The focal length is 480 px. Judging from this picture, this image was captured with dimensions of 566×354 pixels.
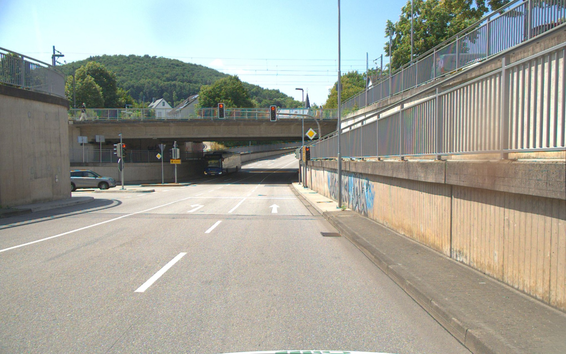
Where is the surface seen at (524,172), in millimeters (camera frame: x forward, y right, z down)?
(5241, 2614, -21)

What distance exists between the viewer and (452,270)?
666 cm

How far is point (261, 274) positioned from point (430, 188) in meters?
3.57

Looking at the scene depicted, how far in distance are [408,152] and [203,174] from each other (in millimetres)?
58458

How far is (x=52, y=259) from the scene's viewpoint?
27.3 ft

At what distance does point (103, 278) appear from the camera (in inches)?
269

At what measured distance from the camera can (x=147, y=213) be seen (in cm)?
1762

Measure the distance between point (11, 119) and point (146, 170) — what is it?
118ft

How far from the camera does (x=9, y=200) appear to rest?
17.6 metres

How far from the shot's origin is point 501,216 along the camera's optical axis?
6.04 m

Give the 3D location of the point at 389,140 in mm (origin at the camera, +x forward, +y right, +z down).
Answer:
(12125, 2594, -821)

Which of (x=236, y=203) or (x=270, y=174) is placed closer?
(x=236, y=203)

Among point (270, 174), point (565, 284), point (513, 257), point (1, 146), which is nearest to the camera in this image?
point (565, 284)

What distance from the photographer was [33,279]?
670cm

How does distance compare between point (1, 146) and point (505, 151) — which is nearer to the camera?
point (505, 151)

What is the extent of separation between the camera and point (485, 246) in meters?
6.52

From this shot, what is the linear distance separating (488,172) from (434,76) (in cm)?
1402

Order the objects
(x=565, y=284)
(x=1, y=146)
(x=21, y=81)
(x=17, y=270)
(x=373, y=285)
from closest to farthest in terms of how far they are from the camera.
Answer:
(x=565, y=284) < (x=373, y=285) < (x=17, y=270) < (x=1, y=146) < (x=21, y=81)

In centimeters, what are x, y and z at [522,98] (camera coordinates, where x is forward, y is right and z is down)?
(563, 278, -85)

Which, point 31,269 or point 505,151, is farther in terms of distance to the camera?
point 31,269

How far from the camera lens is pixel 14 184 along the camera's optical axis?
1794 cm

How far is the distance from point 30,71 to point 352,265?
17029 millimetres

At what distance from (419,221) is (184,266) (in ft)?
15.2
